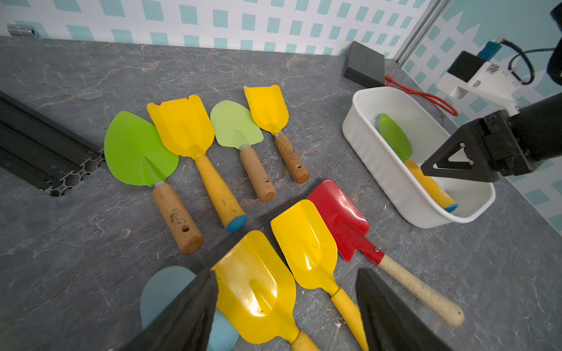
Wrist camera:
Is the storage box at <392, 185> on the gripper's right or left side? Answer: right
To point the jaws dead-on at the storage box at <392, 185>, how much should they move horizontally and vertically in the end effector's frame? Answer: 17.0 centimetres right, 7.3 centimetres down
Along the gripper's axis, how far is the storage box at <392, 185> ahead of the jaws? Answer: 20.3 centimetres
